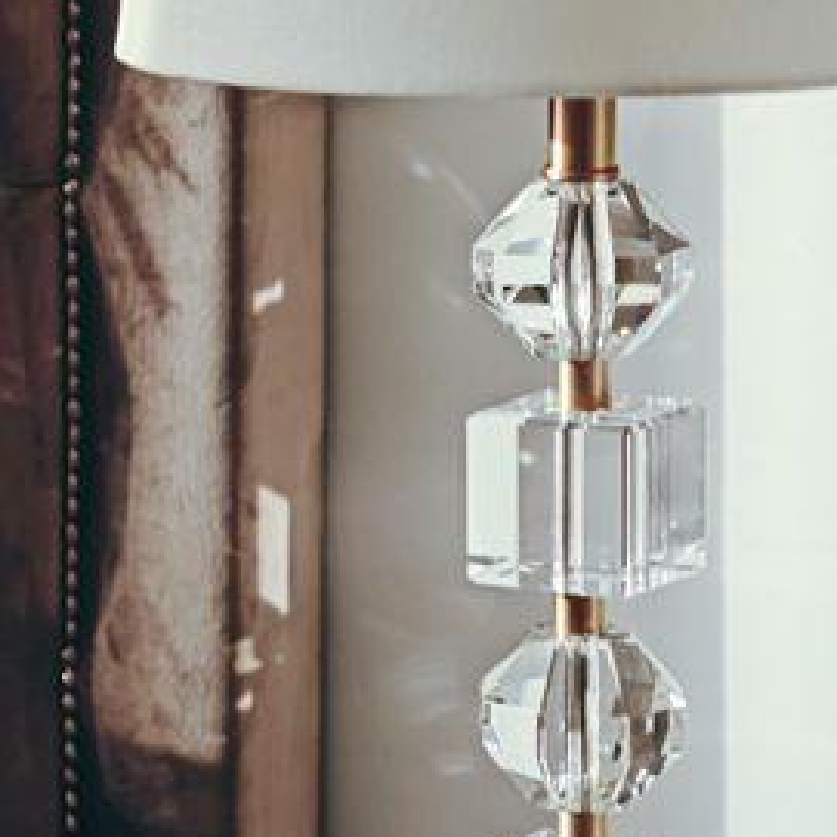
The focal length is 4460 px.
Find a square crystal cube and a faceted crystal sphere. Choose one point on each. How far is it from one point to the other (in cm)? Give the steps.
Square crystal cube: pixel (585, 495), depth: about 169.0 cm
Faceted crystal sphere: pixel (582, 270), depth: about 166.9 cm
Gap in the image plane: about 8.5 cm
Depth gap = 169.0 - 166.9 = 2.1 cm
Distance = sqrt(gap in the image plane^2 + depth gap^2) = sqrt(8.5^2 + 2.1^2) = 8.8 cm
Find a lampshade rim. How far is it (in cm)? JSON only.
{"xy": [616, 84], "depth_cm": 146.3}
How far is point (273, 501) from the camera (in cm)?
194.5
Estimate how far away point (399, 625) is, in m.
1.985
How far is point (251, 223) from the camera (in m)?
1.902
